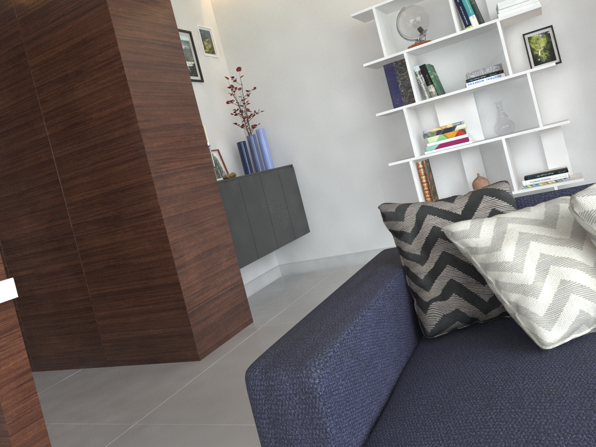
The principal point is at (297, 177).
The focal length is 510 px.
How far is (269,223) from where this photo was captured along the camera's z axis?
3.73m

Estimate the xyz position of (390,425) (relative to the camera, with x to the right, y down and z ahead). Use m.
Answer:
(0.19, 0.51, 1.05)

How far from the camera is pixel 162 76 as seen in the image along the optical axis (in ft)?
9.76

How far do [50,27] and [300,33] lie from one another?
6.16ft

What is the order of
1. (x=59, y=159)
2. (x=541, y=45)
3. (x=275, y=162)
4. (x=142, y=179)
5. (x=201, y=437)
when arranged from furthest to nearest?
(x=275, y=162)
(x=541, y=45)
(x=59, y=159)
(x=142, y=179)
(x=201, y=437)

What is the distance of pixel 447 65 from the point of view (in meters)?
3.64

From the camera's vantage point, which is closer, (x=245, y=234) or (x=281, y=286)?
(x=245, y=234)

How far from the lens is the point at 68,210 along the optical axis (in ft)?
9.98

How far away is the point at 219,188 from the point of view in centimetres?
329

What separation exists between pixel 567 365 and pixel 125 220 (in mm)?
2350

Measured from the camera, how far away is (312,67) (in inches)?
161

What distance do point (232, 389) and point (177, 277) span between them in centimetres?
72

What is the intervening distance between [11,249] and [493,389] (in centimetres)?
320

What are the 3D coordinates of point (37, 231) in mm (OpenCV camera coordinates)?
(-1617, 337, 3192)

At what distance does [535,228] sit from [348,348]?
0.61 m

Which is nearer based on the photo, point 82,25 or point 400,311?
point 400,311

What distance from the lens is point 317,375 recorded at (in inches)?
37.5

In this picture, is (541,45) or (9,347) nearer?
(9,347)

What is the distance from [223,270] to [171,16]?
1596mm

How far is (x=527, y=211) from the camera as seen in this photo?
1398 mm

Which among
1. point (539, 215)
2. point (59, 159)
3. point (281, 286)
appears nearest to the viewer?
point (539, 215)

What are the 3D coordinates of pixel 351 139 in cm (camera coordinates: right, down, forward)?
(42, -30, 403)

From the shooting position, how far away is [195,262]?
2.88m
